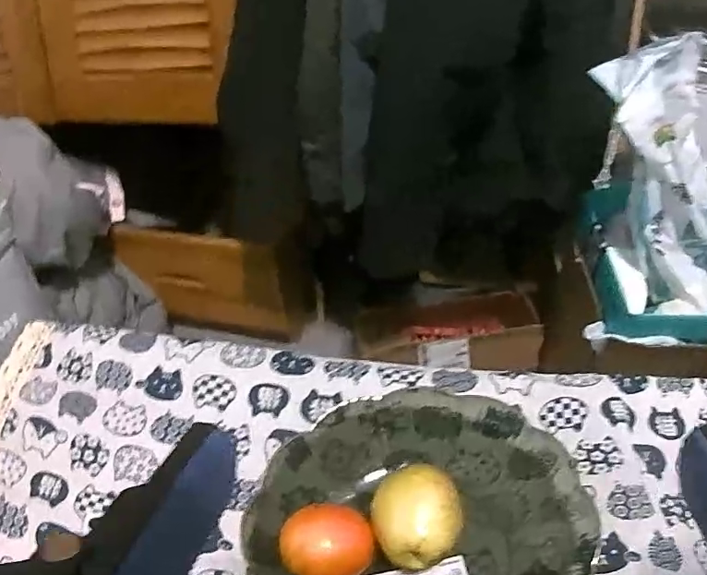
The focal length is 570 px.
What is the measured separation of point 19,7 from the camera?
70.2 cm

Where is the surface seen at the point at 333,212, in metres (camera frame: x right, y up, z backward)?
(-0.027, 0.097, -0.736)

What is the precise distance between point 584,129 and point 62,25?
77.0 centimetres

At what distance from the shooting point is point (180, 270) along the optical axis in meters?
0.978

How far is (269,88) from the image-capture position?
25.05 inches

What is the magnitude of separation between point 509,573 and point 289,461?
197 mm

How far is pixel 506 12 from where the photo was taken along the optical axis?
0.535 meters

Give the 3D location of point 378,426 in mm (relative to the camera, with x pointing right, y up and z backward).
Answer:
(19, -118, -471)

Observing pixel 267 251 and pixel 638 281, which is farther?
pixel 267 251

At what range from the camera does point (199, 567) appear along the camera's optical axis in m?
0.395

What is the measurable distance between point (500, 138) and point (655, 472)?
1.487 feet

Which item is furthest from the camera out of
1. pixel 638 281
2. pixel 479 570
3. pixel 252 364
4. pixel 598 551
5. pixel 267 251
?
pixel 267 251

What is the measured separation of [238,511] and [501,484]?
0.700 ft

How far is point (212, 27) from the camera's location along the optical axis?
26.73 inches

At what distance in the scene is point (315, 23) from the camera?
572mm

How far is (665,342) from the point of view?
1.923 feet

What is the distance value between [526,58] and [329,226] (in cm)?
33.5

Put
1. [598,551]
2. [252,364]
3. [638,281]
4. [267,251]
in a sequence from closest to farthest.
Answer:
[598,551] → [252,364] → [638,281] → [267,251]

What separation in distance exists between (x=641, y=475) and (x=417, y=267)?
0.387 m

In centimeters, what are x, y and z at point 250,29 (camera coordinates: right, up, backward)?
(-13.0, 29.8, -61.0)

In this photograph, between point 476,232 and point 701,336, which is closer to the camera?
point 701,336

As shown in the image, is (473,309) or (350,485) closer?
(350,485)

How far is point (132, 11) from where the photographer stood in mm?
690
